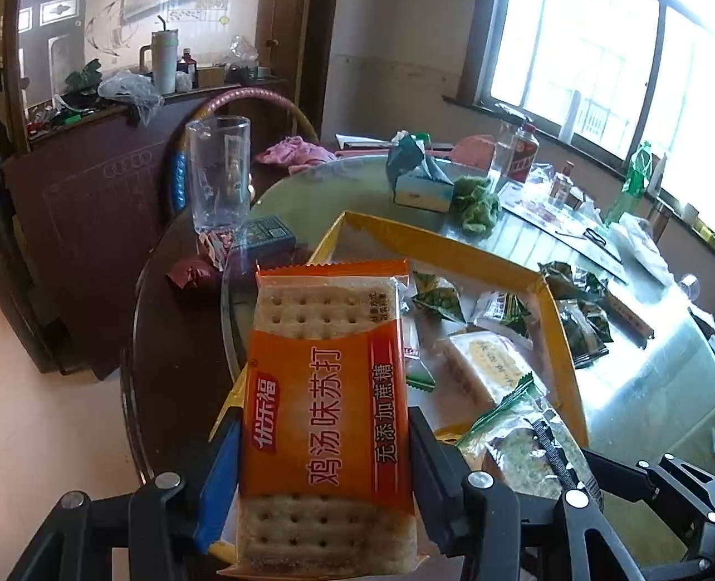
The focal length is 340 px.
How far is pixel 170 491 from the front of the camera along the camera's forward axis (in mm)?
61

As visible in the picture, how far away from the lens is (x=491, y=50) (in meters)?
1.350

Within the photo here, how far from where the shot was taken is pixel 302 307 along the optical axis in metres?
0.124

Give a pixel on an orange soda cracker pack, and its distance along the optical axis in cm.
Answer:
(328, 410), 10.3 cm

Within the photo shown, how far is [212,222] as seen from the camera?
41.0 centimetres

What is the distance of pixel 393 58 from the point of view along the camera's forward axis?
1572 mm

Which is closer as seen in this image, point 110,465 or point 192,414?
point 192,414

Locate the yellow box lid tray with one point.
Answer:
(439, 235)

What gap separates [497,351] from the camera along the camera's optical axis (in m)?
0.255

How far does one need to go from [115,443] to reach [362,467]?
3.706 ft

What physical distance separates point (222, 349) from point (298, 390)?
190mm

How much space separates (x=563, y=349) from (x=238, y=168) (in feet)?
1.335

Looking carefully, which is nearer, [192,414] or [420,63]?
[192,414]

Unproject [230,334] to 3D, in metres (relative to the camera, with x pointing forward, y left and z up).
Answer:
(0.261, 0.102, -0.035)

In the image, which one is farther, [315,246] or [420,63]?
[420,63]

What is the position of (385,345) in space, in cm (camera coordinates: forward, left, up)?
(11.7, -1.0, -1.9)

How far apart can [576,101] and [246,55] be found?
4.870 ft

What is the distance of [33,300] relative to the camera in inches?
30.27

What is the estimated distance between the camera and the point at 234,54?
1128 millimetres
